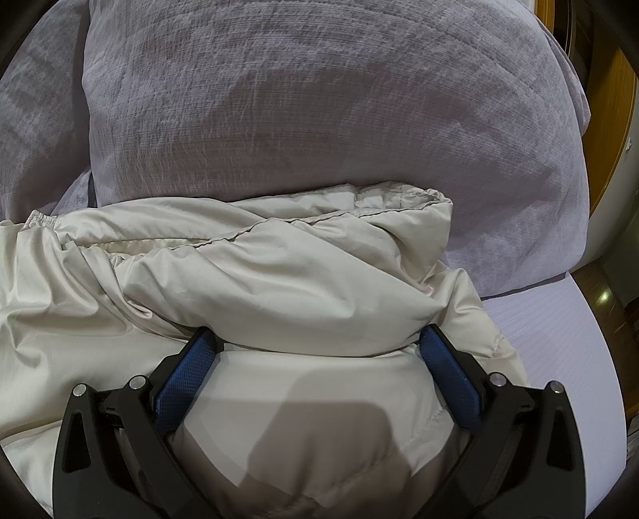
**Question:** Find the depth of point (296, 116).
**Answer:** Around 8.2 centimeters.

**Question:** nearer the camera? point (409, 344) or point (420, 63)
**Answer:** Going with point (420, 63).

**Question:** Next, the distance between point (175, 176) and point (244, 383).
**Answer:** My estimate is 9.5 centimeters.

